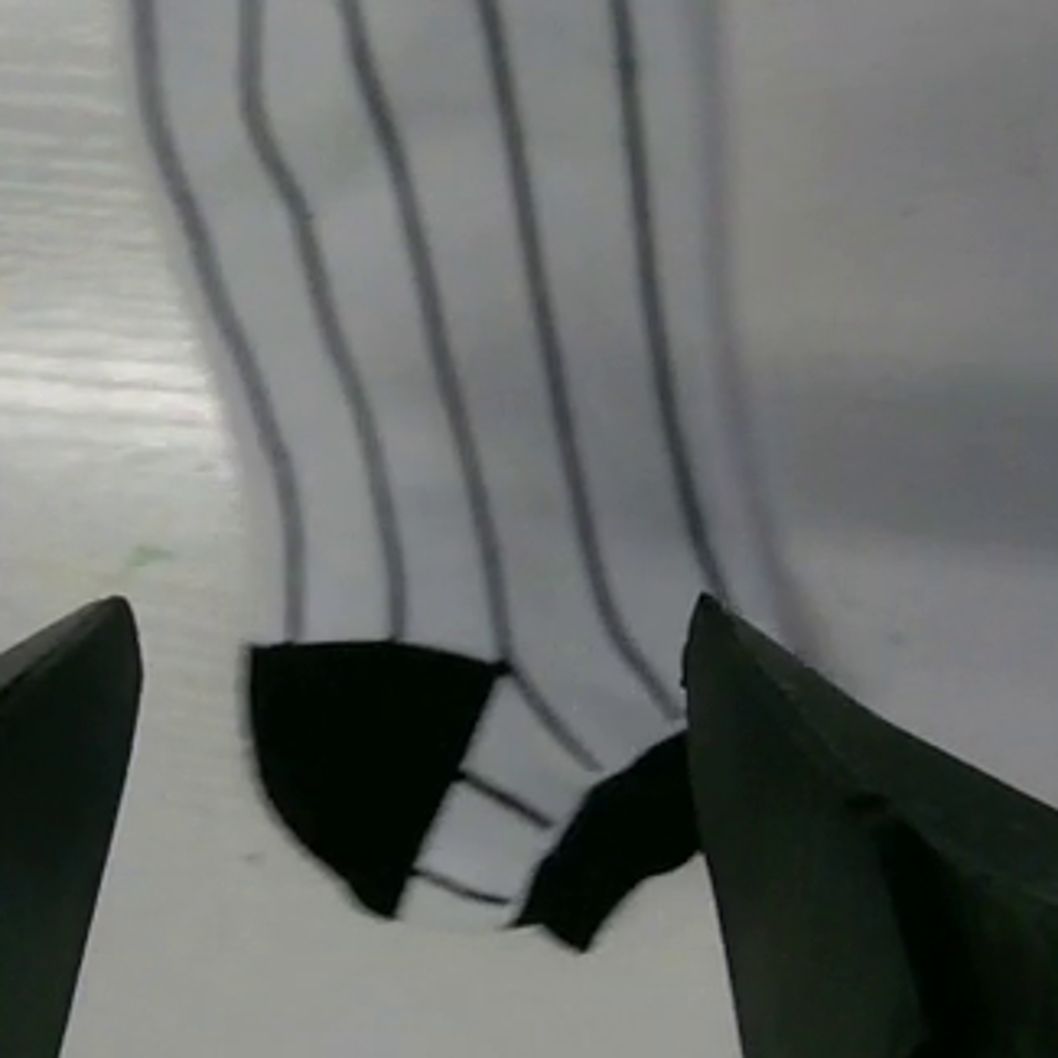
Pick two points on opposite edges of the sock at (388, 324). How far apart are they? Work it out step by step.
True size ≈ 8.3 cm
Endpoints: (208, 343), (723, 291)
Size in pixels = √((723 - 208)² + (343 - 291)²) = 518 px
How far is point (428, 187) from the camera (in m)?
0.196
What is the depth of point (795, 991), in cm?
10.0
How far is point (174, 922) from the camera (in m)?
0.254
